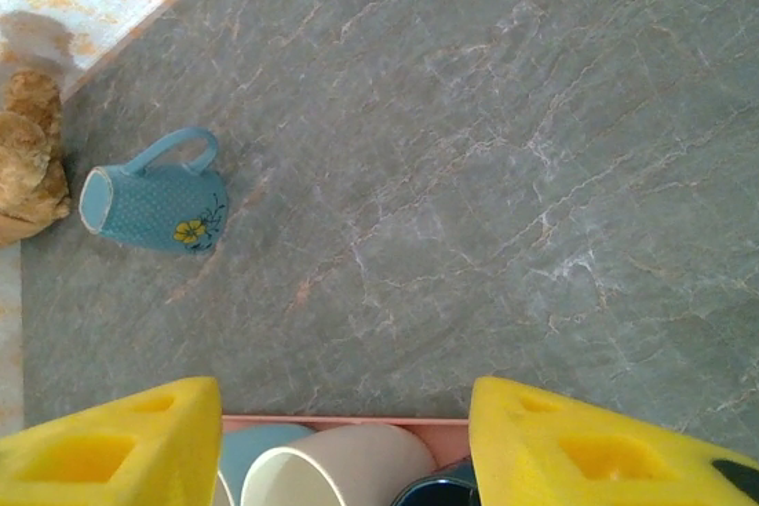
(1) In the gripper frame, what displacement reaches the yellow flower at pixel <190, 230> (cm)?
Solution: Left 13.4 cm, down 15.6 cm, forward 33.9 cm
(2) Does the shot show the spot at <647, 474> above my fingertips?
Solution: No
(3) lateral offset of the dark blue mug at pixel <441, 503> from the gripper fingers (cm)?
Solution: Right 5.1 cm
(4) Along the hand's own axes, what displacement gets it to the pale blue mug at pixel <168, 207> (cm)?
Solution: Left 14.7 cm, down 13.0 cm, forward 33.2 cm
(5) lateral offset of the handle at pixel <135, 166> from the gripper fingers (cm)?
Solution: Left 17.1 cm
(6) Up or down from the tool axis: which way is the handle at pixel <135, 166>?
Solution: Down
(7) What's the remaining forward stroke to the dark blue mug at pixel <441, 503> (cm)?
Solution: About 11.5 cm
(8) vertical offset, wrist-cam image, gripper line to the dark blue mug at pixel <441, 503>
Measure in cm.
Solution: Down 19.5 cm
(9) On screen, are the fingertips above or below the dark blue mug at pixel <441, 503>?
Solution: Above
